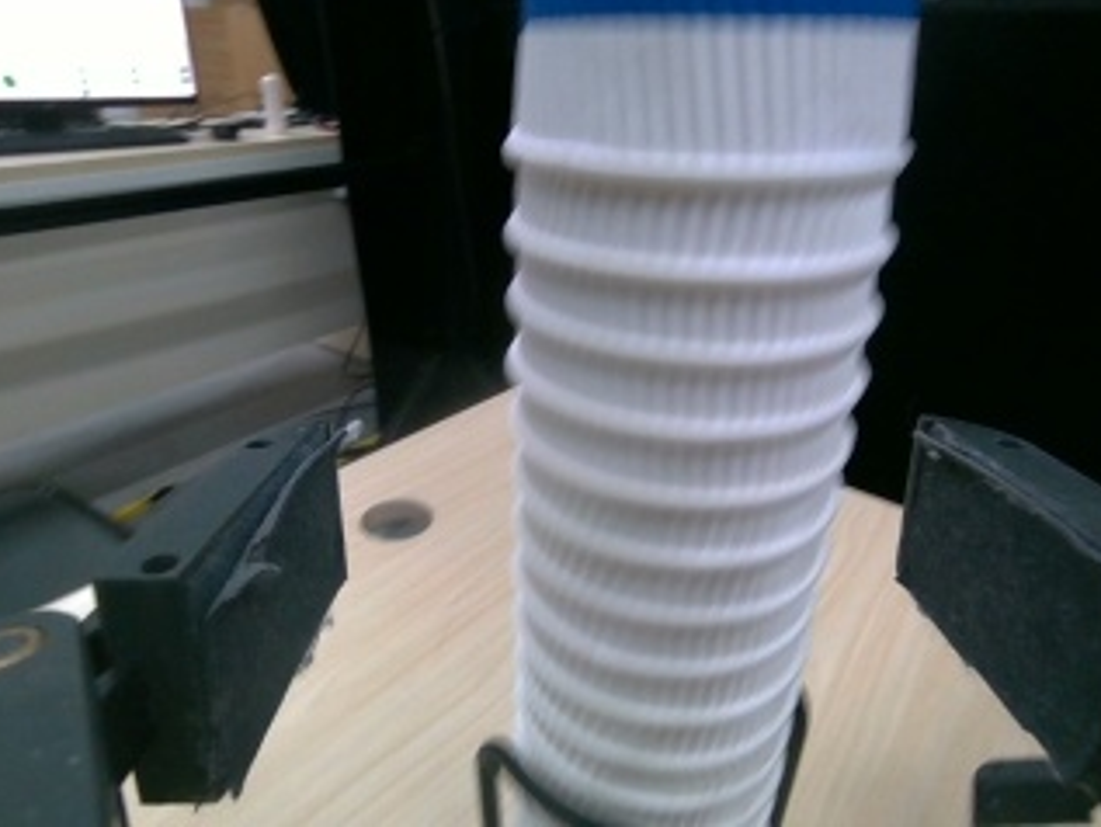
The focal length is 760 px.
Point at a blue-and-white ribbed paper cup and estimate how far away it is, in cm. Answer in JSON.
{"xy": [703, 147], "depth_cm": 11.9}
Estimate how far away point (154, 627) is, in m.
0.066
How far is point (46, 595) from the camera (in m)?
0.784
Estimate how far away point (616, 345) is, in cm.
13.4
